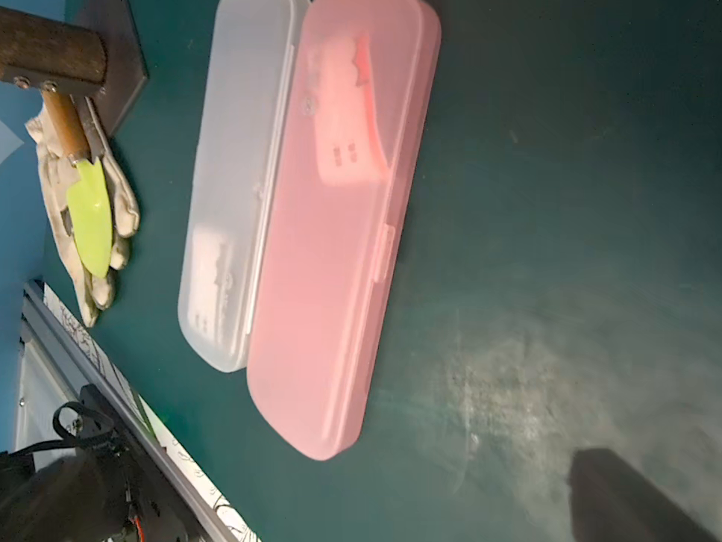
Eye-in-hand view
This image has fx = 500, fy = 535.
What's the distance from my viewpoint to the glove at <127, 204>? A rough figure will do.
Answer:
roughly 0.40 metres
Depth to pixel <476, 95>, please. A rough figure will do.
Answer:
roughly 0.21 metres
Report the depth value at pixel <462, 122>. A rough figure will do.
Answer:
roughly 0.22 metres
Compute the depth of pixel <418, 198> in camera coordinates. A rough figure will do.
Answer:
roughly 0.23 metres
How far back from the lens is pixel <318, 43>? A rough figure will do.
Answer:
roughly 0.24 metres
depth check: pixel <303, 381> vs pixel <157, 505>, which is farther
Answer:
pixel <157, 505>
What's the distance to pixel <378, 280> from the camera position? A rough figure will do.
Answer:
roughly 0.24 metres
